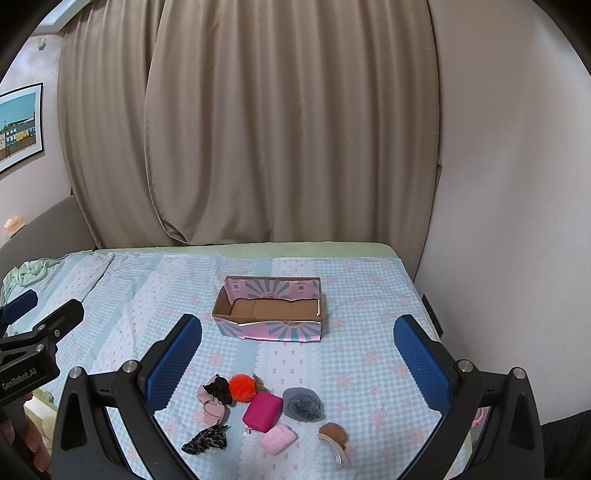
Tell me which of the empty pink-and-teal cardboard box at x=271, y=330 and the light pink pouch at x=278, y=439 is more distant from the lens.
Answer: The empty pink-and-teal cardboard box
What's the distance from my viewpoint to the grey rolled cloth at x=304, y=404?
Answer: 39.7 cm
what depth is the magenta pouch at x=263, y=411 at
Answer: 40.5 cm
Quick one: the brown puff at x=333, y=433 nearer the lens than the spot at pixel x=297, y=247?
Answer: Yes
At what distance from the camera does the spot at pixel x=428, y=241 appear?
Answer: 96.1 cm
For this image, determine the depth of the orange pompom at x=243, y=387.
Answer: 44.9 cm
